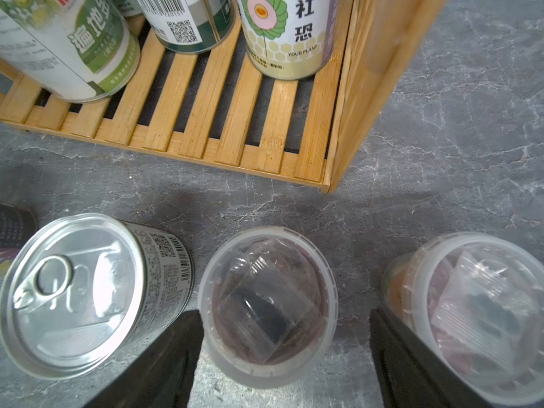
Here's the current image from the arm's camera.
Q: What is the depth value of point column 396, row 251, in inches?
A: 6.7
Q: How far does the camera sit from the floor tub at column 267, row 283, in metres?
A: 0.120
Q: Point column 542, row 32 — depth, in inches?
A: 7.8
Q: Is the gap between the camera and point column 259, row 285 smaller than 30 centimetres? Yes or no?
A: yes
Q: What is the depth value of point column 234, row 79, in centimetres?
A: 20.8
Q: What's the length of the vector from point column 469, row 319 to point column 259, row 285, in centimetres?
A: 10.3
